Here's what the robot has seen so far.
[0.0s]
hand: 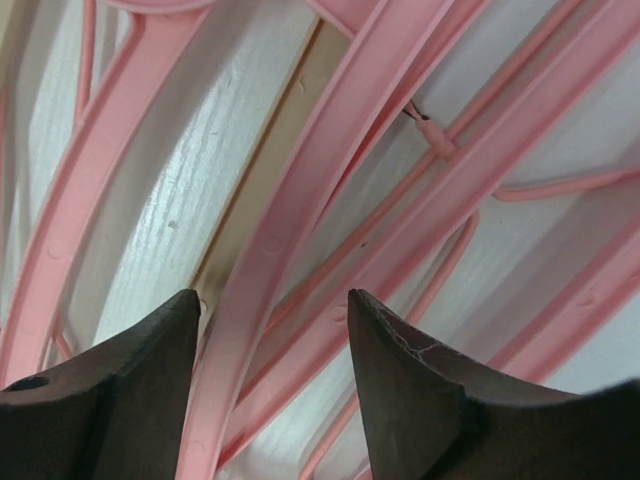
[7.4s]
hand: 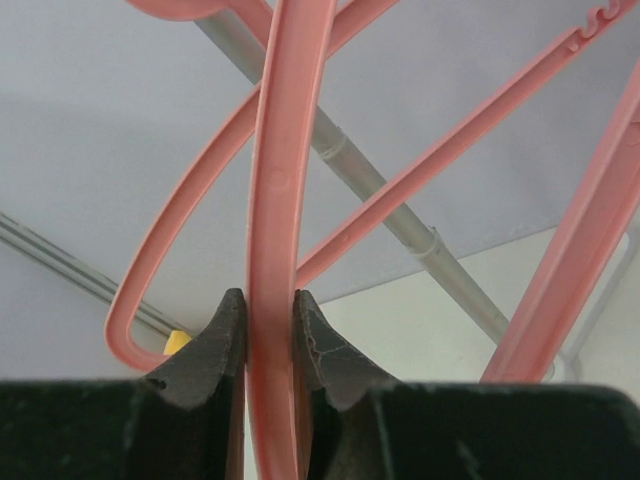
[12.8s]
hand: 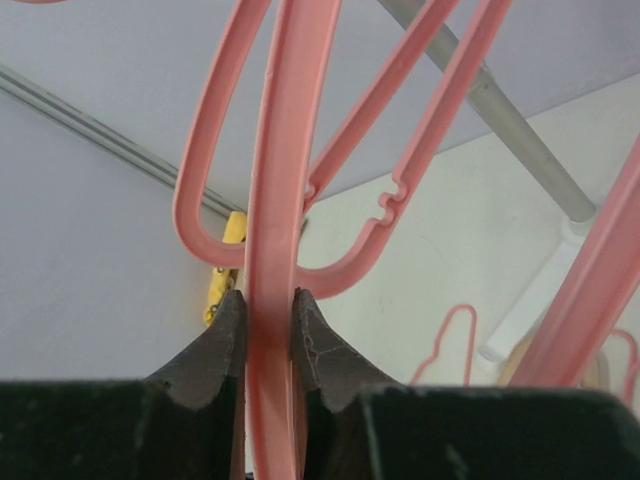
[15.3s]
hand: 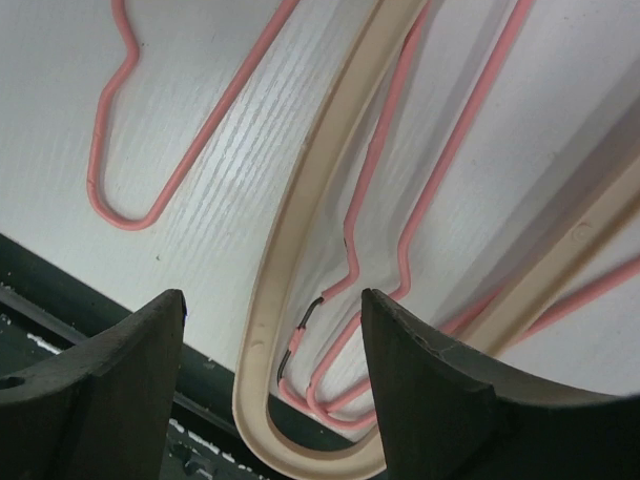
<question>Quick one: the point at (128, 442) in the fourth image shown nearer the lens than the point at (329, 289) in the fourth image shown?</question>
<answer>Yep.</answer>
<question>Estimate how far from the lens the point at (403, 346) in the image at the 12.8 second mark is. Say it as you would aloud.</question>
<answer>Sixty-one centimetres.</answer>
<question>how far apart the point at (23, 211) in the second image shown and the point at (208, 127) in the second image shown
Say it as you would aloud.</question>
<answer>Forty-one centimetres.</answer>
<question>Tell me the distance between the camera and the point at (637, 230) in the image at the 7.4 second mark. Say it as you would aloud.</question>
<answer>Fifty-four centimetres.</answer>
